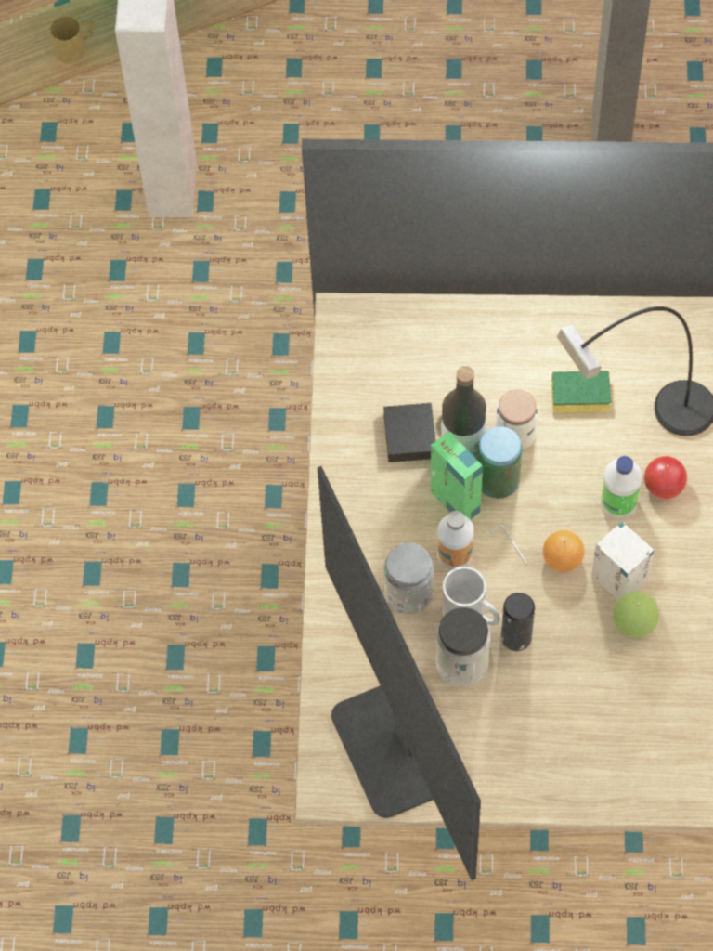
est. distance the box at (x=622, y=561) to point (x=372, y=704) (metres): 0.48
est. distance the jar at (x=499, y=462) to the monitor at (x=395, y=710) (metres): 0.50
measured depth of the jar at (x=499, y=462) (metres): 4.19
